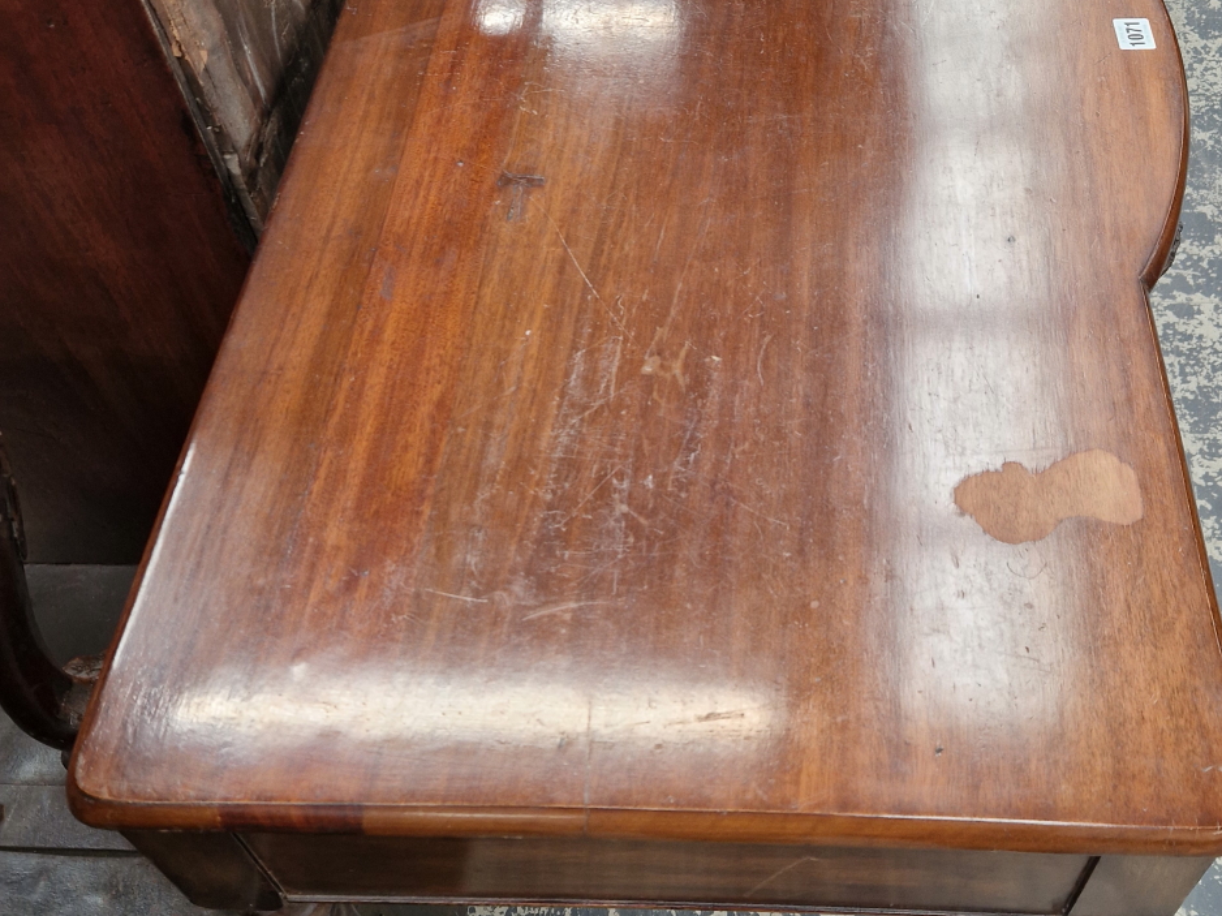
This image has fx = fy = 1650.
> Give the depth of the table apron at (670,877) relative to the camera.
Somewhere near 0.76 meters.
